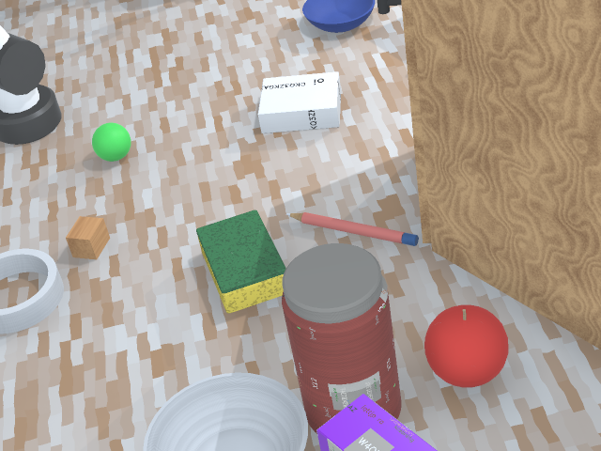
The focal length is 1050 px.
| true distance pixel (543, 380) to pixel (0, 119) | 27.3 inches |
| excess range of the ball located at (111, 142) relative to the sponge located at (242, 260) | 7.0 inches |
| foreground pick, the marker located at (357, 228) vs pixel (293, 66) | The marker located at (357, 228) |
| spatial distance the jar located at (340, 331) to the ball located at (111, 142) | 19.4 inches |
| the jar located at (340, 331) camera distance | 29.3 inches |
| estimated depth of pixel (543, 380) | 33.7 inches |
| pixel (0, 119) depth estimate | 47.7 inches |
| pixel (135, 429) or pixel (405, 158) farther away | Pixel (405, 158) |
